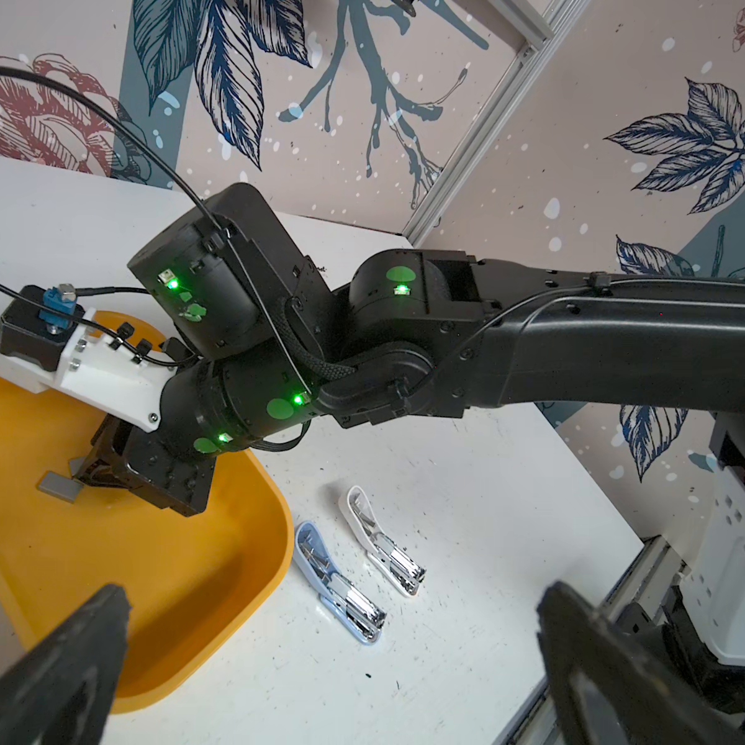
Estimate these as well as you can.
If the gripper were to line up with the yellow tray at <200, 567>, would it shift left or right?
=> Left, judging by the image.
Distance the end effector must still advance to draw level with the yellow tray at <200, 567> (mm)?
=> Close to 161 mm.
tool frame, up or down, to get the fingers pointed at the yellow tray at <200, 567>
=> It's down in the gripper's frame.
